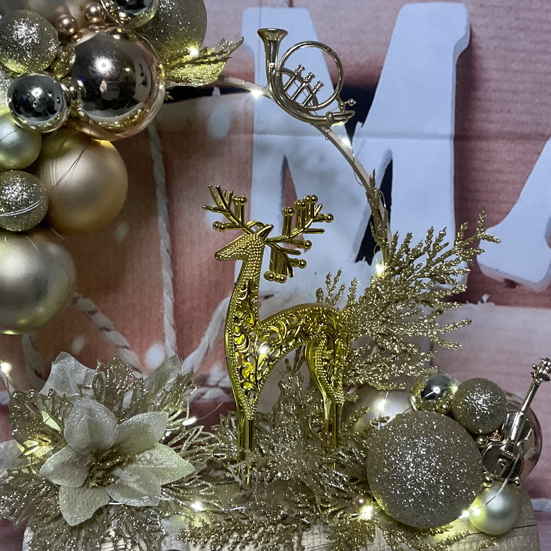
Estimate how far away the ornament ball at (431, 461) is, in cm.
47.2
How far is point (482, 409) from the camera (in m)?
0.48
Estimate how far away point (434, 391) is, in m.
0.51
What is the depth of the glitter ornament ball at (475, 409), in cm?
49.2
